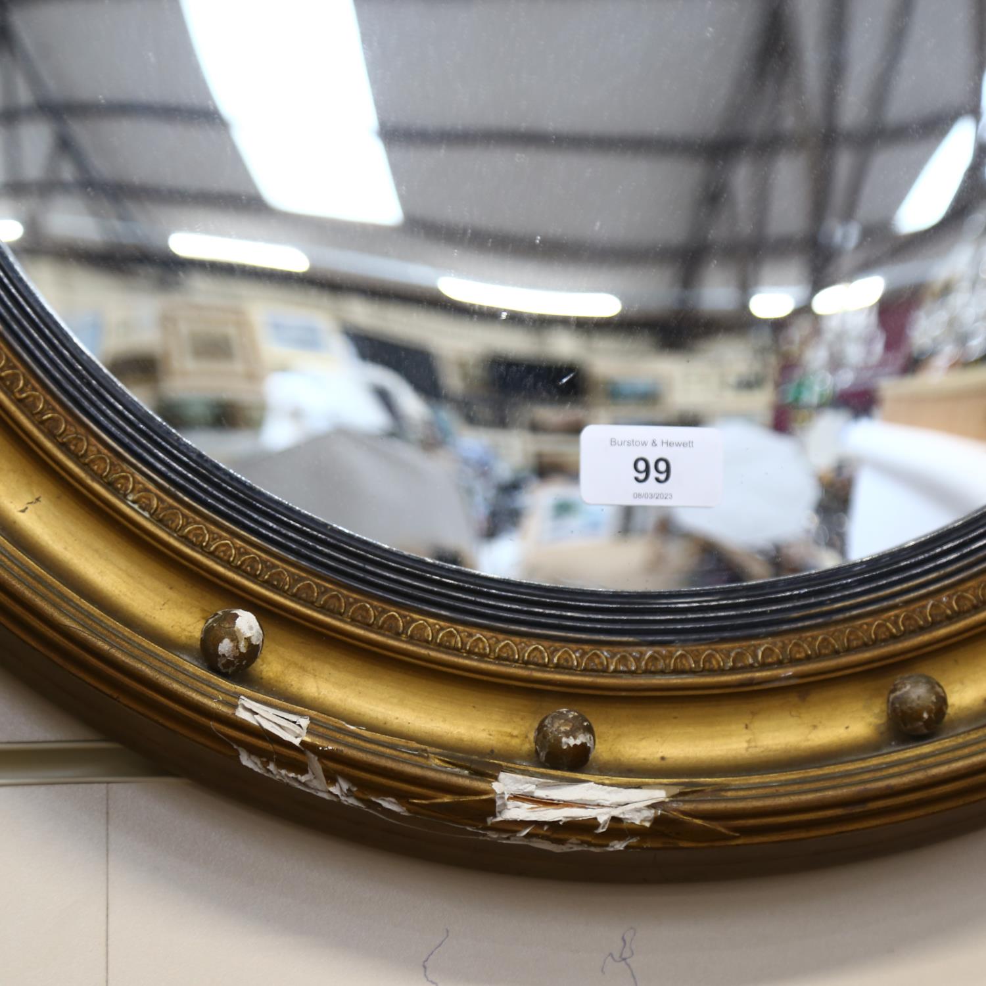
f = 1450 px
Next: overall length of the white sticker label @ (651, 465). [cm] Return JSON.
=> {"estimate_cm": 3.9}
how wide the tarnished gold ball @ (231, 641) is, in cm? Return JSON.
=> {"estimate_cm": 1.7}
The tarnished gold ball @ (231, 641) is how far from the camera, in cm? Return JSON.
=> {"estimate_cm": 35.6}
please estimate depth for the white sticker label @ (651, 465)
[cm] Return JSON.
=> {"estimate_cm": 39.5}
